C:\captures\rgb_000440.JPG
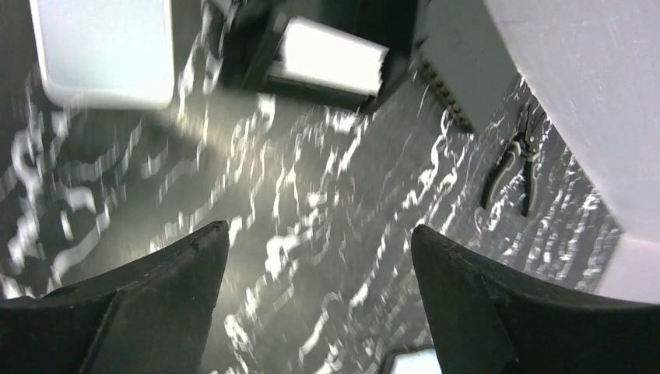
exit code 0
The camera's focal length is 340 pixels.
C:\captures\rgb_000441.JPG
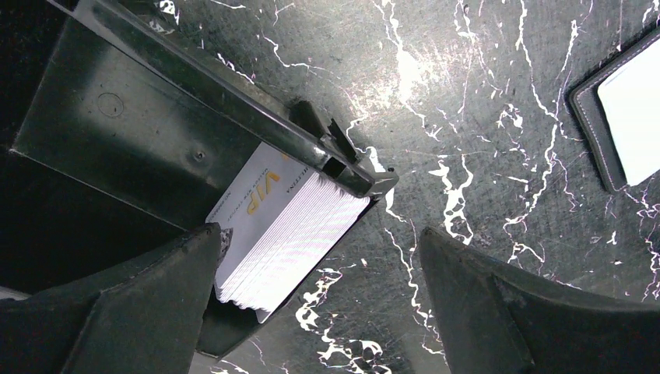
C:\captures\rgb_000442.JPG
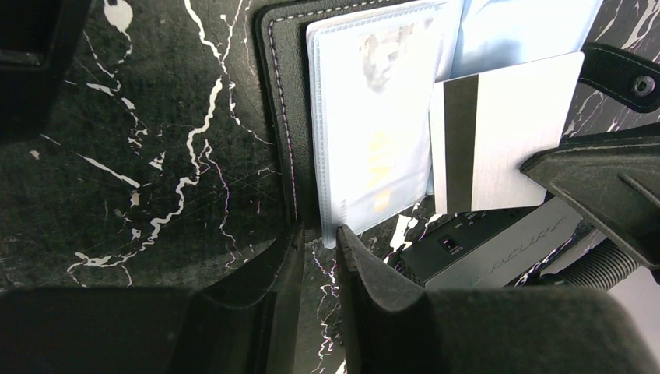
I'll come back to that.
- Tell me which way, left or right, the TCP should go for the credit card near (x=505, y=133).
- Right for the credit card near (x=505, y=133).
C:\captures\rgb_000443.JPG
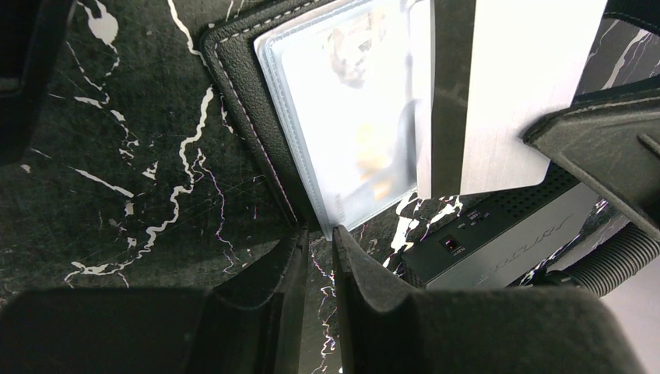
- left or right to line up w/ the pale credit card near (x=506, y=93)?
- Right, judging by the image.
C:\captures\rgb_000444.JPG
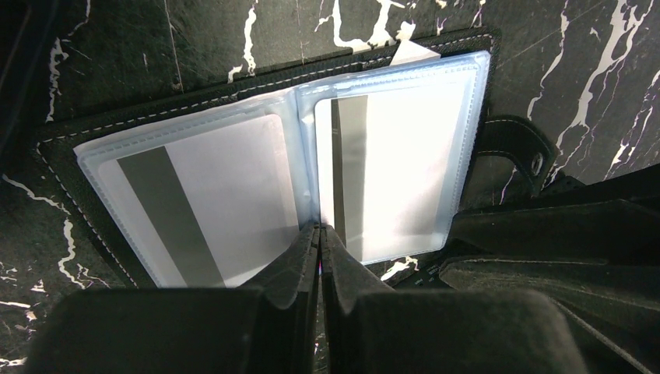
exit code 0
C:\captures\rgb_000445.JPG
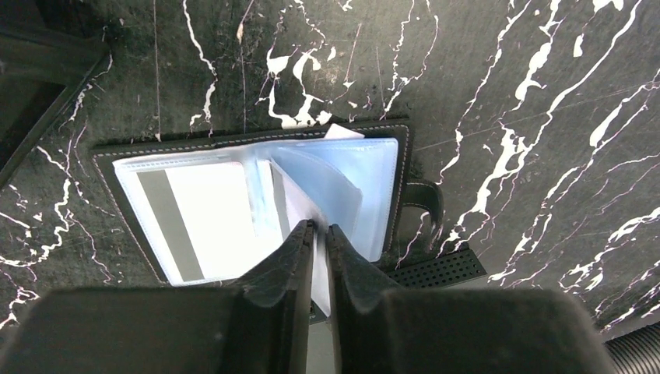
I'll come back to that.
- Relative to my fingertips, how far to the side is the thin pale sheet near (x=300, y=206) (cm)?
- That's 0.9 cm to the left.
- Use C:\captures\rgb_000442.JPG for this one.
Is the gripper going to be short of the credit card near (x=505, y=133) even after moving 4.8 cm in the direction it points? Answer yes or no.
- no
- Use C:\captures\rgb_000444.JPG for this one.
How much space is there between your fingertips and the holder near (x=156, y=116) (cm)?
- It's 7.9 cm.
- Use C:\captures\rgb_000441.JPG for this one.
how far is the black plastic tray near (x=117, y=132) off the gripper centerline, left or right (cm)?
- Something like 10.7 cm to the left.
